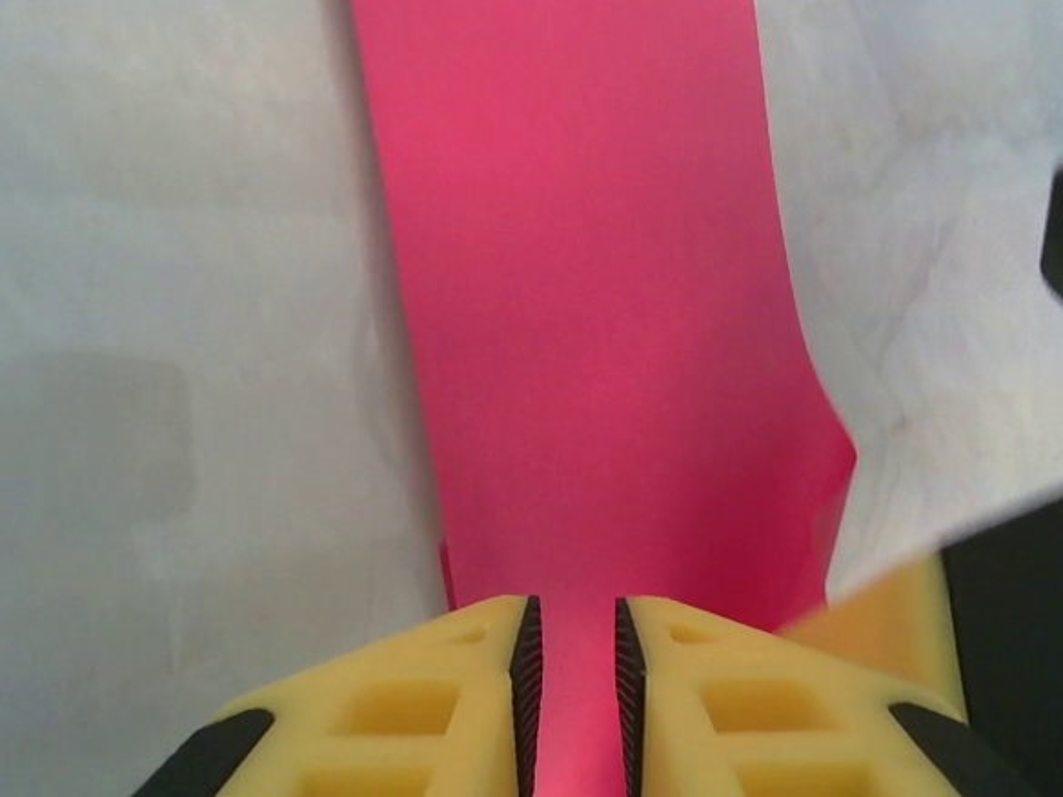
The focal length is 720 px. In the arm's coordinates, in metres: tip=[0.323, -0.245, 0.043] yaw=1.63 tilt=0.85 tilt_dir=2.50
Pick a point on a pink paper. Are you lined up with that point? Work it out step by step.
Pink paper: at (637, 433)
Going straight down, the gripper lands at: (482, 605)
Gap right in the image ≈ 0.031 m
Gap up in the image ≈ 0.027 m
Image right, in the arm's axes = (cos(yaw), sin(yaw)) = (cos(1.63), sin(1.63)) = (-0.059, 0.998)
Image up, in the arm's axes = (-sin(yaw), cos(yaw)) = (-0.998, -0.059)
Move = gap right × image right + gap up × image up = 0.031 × (-0.059, 0.998) + 0.027 × (-0.998, -0.059) = (-0.029, 0.029) m
New position = tip + move = (0.323, -0.245) + (-0.029, 0.029) = (0.294, -0.216) m
Distance to move = √((-0.029)² + 0.029²) = 0.041 m
Lined up (within 0.02 m)? 0.041 ≥ 0.02, so no
